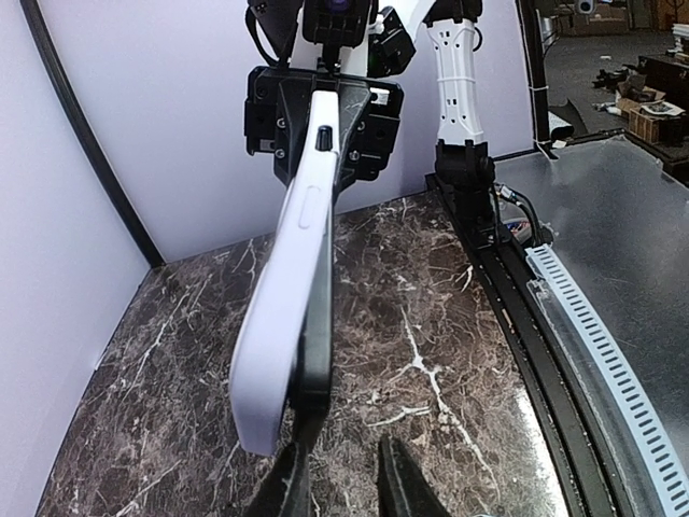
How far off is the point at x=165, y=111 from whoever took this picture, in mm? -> 716 mm
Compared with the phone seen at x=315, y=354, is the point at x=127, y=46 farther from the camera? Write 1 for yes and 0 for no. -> 1
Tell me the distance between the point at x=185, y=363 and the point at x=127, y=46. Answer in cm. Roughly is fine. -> 66 cm
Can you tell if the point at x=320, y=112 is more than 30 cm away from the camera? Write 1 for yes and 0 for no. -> 0
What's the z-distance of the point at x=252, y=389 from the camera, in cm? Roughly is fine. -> 8 cm
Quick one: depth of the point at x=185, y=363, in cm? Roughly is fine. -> 54 cm
